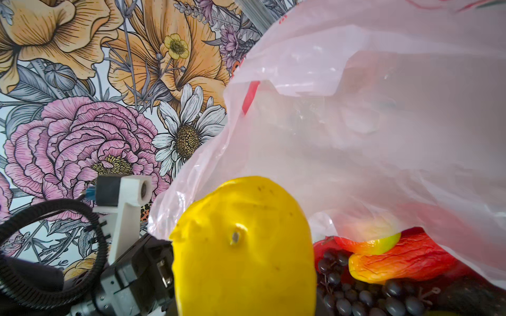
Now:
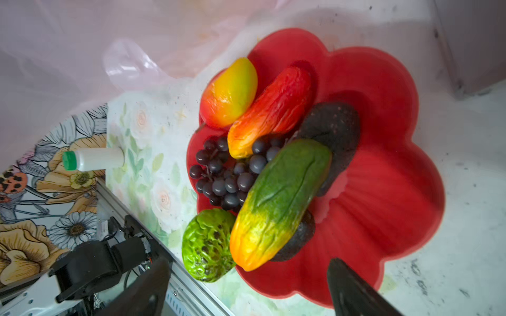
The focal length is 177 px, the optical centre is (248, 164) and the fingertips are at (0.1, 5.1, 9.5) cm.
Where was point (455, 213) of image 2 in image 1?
out of view
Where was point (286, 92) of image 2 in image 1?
[433, 255]
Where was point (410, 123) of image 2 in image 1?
out of view
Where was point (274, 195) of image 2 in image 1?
out of view
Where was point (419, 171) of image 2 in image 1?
out of view
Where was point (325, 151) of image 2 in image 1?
out of view
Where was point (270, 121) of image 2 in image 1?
[410, 271]
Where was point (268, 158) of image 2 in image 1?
[409, 308]
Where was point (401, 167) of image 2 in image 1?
out of view
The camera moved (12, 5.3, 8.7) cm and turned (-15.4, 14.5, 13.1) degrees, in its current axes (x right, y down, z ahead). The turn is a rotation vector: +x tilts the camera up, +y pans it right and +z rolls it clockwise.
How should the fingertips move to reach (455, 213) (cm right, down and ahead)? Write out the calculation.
Match in image 1: out of view, so can't triangulate
Depth ≈ 14.9 cm
Right of the camera ≈ 17.5 cm
Down from the camera ≈ 3.8 cm
From the fingertips = (right, down, depth) − fingertips = (17.5, 3.8, 14.9) − (0.1, 5.1, 9.5) = (17.4, -1.3, 5.4) cm
Would the fingertips close on that exact spot? no
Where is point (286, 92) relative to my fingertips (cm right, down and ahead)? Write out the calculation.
Match in image 1: (433, 255)
Lens distortion: small
With the camera's turn undone = (433, 255) rotated by (15.4, -14.5, -13.1) degrees = (357, 162)
Parallax in x = 357 − 286 = 71 px
Pixels from centre = 357 − 248 = 109 px
Depth = (focal length × move right − pixels from centre × move ahead) / parallax = (177 × 12 − 109 × 8.7) / 71 = (2124 − 948.3) / 71 = 1175.7 / 71 = 16.6 cm
Right of the camera ≈ 3.5 cm
Down from the camera ≈ -6.3 cm
From the fingertips = (right, down, depth) − fingertips = (3.5, -6.3, 16.6) − (0.1, 5.1, 9.5) = (3.4, -11.4, 7.1) cm
Would the fingertips close on that exact spot? no
